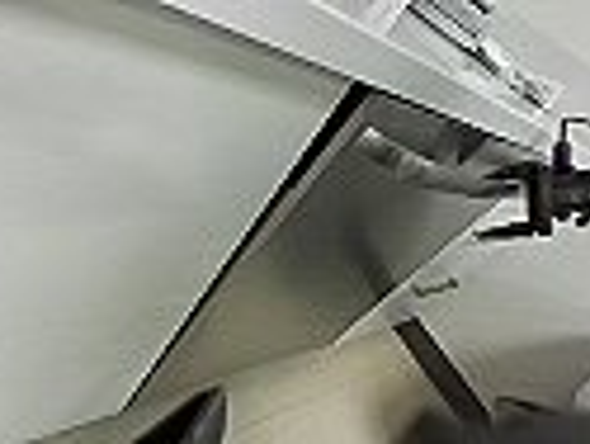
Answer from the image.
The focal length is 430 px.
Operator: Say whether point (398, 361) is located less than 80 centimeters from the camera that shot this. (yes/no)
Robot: no
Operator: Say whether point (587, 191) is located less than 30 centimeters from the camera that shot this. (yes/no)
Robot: no
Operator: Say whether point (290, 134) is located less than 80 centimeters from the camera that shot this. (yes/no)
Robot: yes
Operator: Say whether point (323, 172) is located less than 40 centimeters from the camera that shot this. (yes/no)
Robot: no
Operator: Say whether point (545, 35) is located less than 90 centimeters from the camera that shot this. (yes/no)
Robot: no
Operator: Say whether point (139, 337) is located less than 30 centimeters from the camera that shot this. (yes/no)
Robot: no
